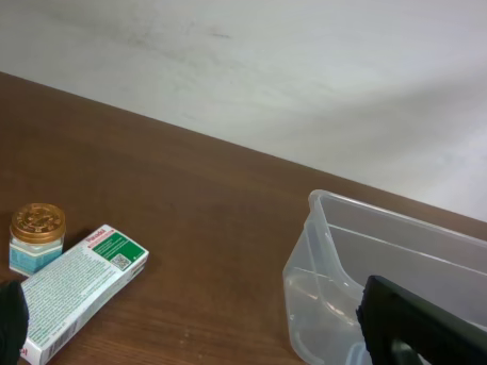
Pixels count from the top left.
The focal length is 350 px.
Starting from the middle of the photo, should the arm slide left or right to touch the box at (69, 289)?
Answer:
Left.
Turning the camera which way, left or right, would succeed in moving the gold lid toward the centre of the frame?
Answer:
Left.
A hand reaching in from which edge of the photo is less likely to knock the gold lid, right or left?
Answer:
Right.
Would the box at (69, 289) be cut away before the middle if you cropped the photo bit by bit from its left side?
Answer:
Yes.
